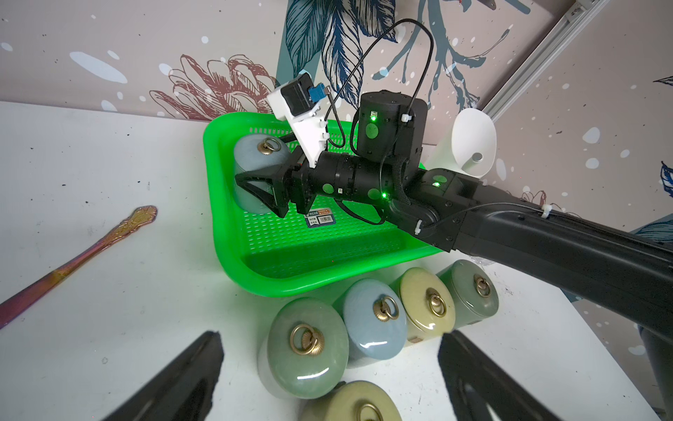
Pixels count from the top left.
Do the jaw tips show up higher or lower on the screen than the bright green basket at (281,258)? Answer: lower
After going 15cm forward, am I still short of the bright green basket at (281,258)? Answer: yes
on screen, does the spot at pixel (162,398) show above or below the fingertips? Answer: below
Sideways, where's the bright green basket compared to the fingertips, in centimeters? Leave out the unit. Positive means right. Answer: -7.5
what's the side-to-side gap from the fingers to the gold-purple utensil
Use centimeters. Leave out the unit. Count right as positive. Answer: -25.1
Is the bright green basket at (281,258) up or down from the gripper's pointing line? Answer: down
